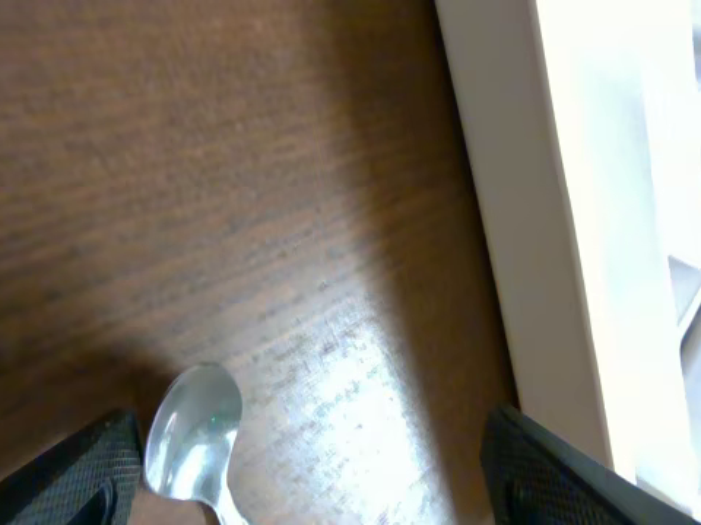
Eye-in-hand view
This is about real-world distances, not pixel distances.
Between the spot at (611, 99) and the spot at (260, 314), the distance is 17.3 cm.
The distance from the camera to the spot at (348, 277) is 15.5 cm.
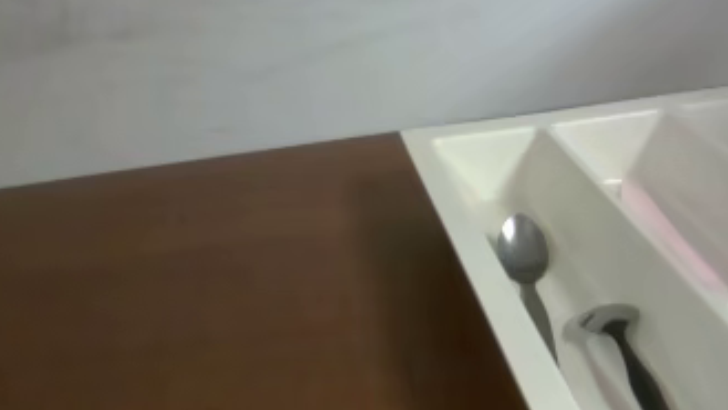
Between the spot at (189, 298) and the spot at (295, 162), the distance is 19.1 cm.
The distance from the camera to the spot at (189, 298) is 43.1 cm.
